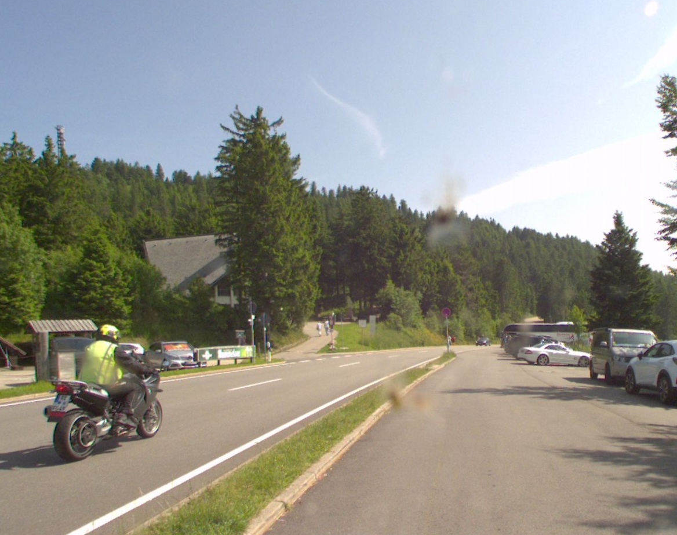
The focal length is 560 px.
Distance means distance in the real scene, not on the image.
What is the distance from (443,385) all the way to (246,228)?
3703cm

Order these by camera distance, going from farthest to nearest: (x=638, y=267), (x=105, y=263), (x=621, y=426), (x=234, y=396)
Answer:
1. (x=105, y=263)
2. (x=638, y=267)
3. (x=234, y=396)
4. (x=621, y=426)

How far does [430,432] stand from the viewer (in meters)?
8.35

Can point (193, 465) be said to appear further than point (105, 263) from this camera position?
No

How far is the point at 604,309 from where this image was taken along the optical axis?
42566 mm

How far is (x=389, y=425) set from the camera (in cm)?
901

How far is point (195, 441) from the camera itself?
811 centimetres

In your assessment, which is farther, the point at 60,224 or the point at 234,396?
the point at 60,224

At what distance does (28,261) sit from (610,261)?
42.9 m

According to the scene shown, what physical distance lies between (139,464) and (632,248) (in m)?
44.3

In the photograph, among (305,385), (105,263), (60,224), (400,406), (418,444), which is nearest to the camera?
(418,444)

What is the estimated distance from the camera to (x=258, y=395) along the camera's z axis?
14160mm

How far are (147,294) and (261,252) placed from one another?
377 inches

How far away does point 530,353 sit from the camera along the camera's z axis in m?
30.7

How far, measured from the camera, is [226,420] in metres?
9.92

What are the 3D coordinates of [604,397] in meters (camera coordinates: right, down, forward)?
(6.69, 3.18, 13.07)

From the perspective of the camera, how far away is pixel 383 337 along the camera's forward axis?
6454 centimetres

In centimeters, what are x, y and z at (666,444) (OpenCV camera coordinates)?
(442, 233, 687)

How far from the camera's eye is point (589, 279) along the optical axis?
44542 mm

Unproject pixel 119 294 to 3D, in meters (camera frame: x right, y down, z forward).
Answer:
(-16.03, 2.16, 44.61)

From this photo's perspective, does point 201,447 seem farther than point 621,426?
No

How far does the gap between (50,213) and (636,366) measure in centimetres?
7743

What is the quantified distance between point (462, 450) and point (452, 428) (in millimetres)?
1555
